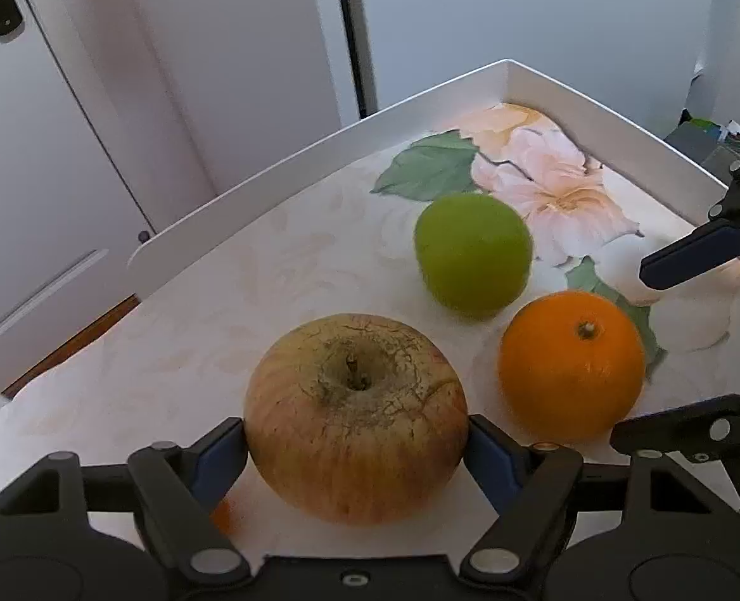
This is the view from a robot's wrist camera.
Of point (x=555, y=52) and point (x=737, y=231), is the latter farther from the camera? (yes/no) no
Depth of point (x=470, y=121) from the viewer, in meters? approx. 0.276 metres
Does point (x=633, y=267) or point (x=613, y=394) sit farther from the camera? point (x=633, y=267)
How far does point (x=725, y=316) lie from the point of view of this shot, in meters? approx. 0.187 metres
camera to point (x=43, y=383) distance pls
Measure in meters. approx. 0.211 metres
